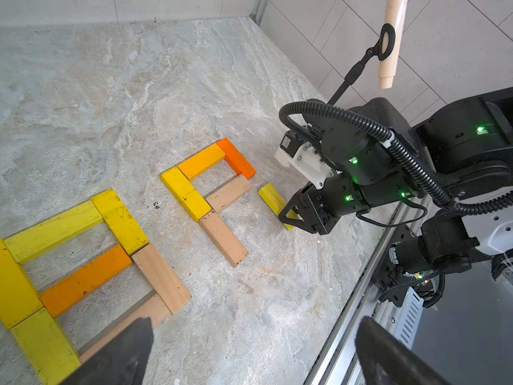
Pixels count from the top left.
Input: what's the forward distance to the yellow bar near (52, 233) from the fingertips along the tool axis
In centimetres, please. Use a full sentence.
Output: The approach-axis offset between the TCP and the yellow bar near (52, 233) is 14.8 centimetres.
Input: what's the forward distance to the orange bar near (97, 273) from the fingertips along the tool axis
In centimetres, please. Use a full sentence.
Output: The approach-axis offset between the TCP and the orange bar near (97, 273) is 12.8 centimetres.
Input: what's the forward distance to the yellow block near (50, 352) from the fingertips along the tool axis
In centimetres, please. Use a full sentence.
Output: The approach-axis offset between the TCP and the yellow block near (50, 352) is 6.4 centimetres.
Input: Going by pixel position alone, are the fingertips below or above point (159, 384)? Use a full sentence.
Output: The fingertips appear above point (159, 384) in the picture.
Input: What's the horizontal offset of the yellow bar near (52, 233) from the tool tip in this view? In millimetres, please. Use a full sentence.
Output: Laterally, the yellow bar near (52, 233) lies away from the gripper tips by 237 millimetres to the left.
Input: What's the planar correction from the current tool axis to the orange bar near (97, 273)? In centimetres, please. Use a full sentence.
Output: The sideways and vertical offset from the gripper's axis to the orange bar near (97, 273) is 18.4 centimetres to the left and 9.6 centimetres down.
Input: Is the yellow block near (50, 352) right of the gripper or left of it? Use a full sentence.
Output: To bring the tool in line with the yellow block near (50, 352), nudge it left.
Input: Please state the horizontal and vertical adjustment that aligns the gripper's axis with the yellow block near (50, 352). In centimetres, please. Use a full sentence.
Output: The sideways and vertical offset from the gripper's axis to the yellow block near (50, 352) is 20.2 centimetres to the left and 13.2 centimetres down.
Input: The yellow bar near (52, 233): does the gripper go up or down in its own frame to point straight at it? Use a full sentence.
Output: For pointing at the yellow bar near (52, 233), the required vertical shift in the gripper's frame is down.
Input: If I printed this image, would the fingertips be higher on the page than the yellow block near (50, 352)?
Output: Yes.
